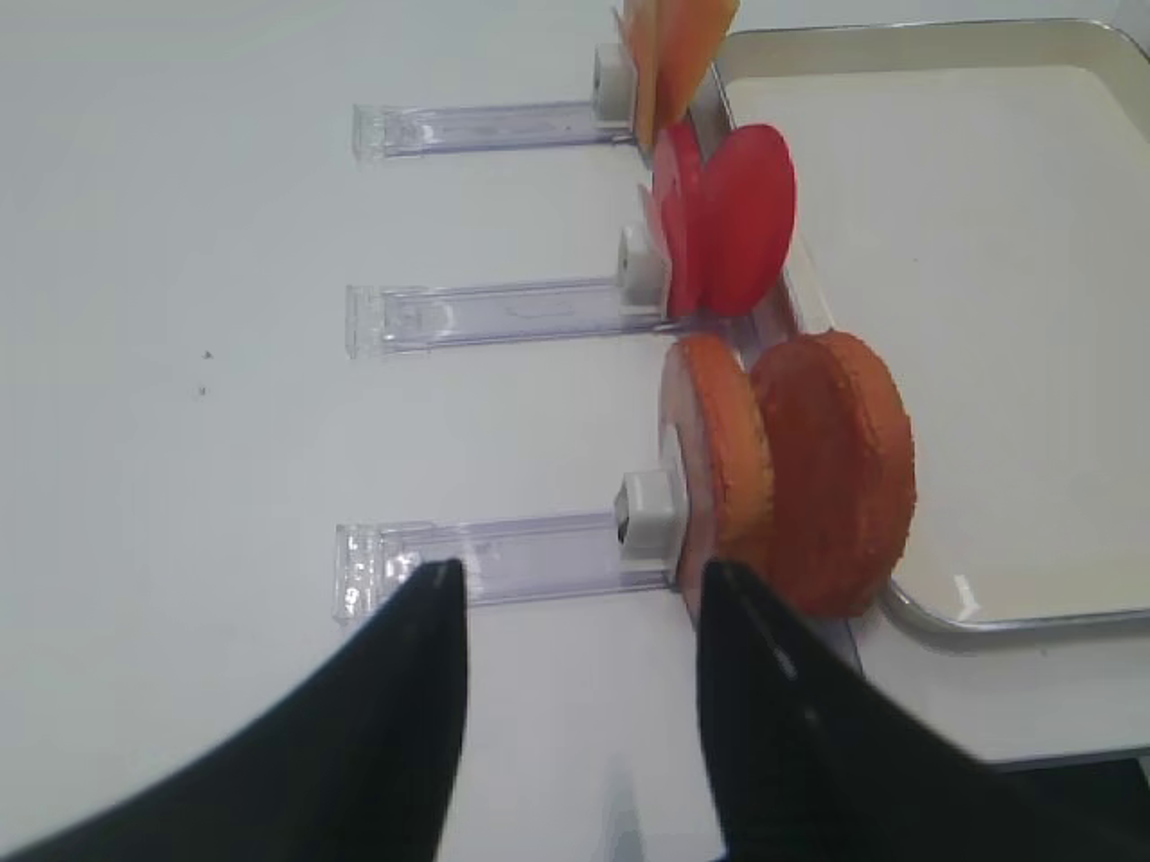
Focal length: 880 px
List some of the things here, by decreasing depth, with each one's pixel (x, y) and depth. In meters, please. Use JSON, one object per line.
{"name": "white plastic tray", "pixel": [974, 198], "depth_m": 0.463}
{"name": "orange disc", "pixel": [635, 29], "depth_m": 0.451}
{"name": "orange disc", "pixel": [690, 33], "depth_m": 0.415}
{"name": "red disc", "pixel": [678, 160], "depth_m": 0.370}
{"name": "red disc", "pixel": [748, 202], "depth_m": 0.360}
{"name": "orange disc", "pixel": [836, 421], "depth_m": 0.279}
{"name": "orange disc", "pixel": [712, 406], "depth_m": 0.264}

